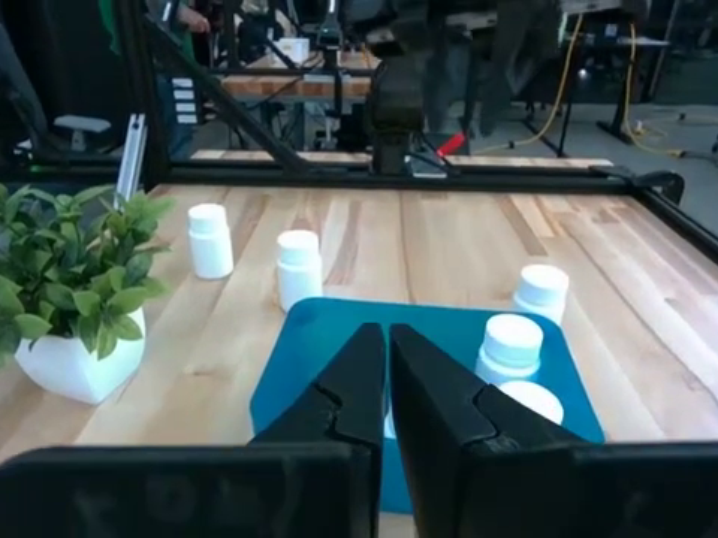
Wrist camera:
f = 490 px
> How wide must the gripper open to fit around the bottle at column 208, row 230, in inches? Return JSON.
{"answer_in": 1.6}
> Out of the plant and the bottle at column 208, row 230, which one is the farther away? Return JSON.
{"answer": "bottle"}
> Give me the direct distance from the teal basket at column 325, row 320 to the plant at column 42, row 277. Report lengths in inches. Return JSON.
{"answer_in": 7.3}
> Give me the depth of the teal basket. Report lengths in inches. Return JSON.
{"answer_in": 13.9}
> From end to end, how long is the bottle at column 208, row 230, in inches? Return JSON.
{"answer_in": 3.1}
